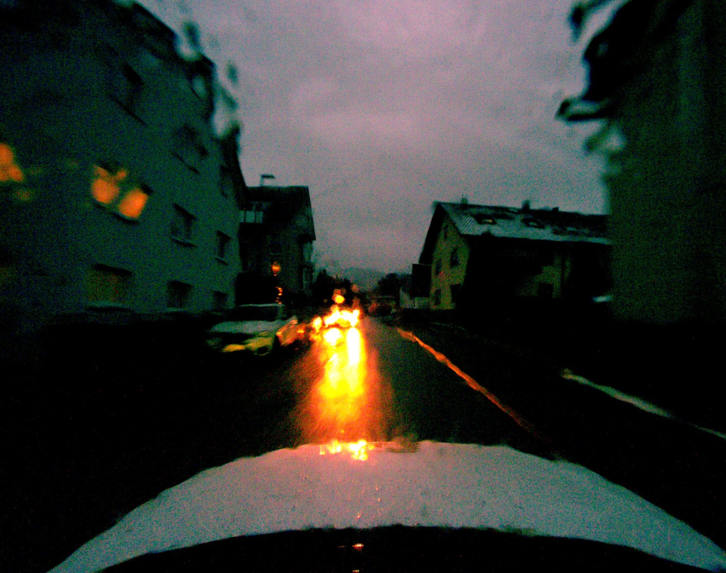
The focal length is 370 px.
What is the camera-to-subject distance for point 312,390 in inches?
269

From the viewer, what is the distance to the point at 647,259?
6.96 metres

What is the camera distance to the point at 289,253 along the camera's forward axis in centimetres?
3646

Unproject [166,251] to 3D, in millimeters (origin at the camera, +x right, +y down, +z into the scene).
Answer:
(-6399, -1124, 12668)

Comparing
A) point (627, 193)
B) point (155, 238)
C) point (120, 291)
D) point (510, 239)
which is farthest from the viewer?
point (510, 239)

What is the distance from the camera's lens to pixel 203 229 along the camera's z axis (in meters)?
15.1

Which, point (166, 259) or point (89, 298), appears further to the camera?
point (166, 259)

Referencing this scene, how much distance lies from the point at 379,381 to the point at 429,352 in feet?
16.1

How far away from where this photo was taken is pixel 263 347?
31.4 feet

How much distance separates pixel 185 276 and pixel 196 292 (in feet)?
3.36

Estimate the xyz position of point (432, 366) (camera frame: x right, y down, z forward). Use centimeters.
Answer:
(176, 200, 915)

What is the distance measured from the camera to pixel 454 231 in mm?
30448

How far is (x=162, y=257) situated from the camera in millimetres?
12426

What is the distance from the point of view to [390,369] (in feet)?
29.3

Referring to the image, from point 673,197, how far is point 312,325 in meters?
13.6

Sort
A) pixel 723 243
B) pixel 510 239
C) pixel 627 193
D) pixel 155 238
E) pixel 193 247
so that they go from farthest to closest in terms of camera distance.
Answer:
1. pixel 510 239
2. pixel 193 247
3. pixel 155 238
4. pixel 627 193
5. pixel 723 243

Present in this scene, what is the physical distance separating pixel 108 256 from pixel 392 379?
7.97m

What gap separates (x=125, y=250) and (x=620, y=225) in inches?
493

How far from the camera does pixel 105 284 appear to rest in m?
10.1

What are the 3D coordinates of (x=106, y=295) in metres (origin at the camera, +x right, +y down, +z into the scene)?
(-6.67, 0.26, 10.11)

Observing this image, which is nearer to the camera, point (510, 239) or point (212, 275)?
point (212, 275)

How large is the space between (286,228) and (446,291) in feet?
54.0

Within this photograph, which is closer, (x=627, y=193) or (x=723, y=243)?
(x=723, y=243)
